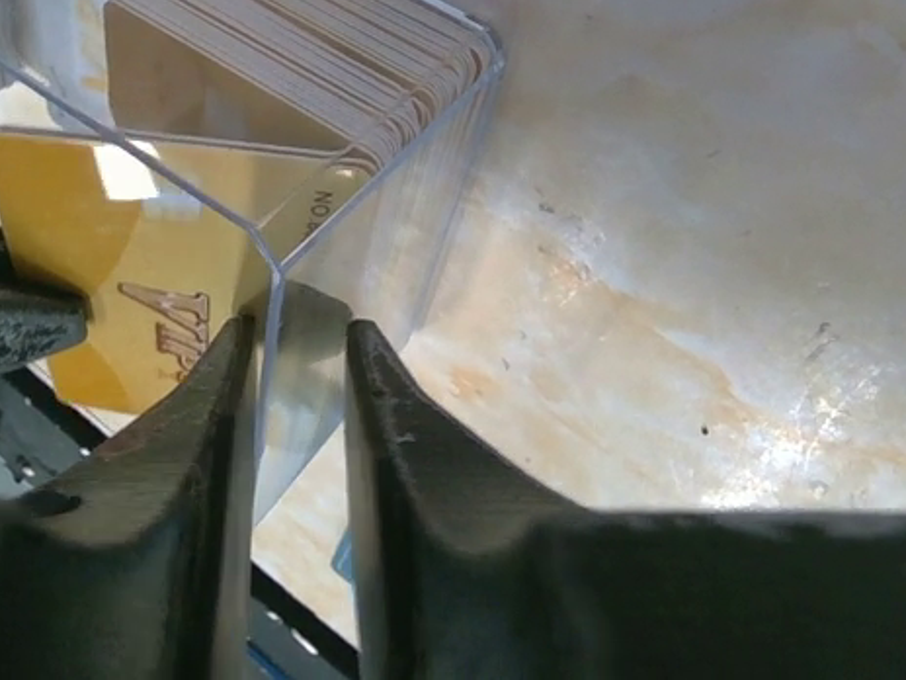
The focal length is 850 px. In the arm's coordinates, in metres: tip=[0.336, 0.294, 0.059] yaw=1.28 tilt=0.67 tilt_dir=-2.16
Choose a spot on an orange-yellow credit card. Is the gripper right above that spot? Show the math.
Orange-yellow credit card: pixel (112, 235)
Spot straight below the gripper: (380, 262)
Offset right in the picture ≈ -0.019 m
Offset up in the picture ≈ 0.027 m
Picture right, in the arm's axes = (cos(yaw), sin(yaw)) = (cos(1.28), sin(1.28)) = (0.287, 0.958)
Picture up, in the arm's axes = (-sin(yaw), cos(yaw)) = (-0.958, 0.287)
Move = offset right × picture right + offset up × picture up = -0.019 × (0.287, 0.958) + 0.027 × (-0.958, 0.287) = (-0.031, -0.010) m
New position = tip + move = (0.336, 0.294) + (-0.031, -0.010) = (0.305, 0.284) m
Distance to move = √((-0.031)² + (-0.010)²) = 0.033 m
Lined up (within 0.02 m)? 0.033 ≥ 0.02, so no
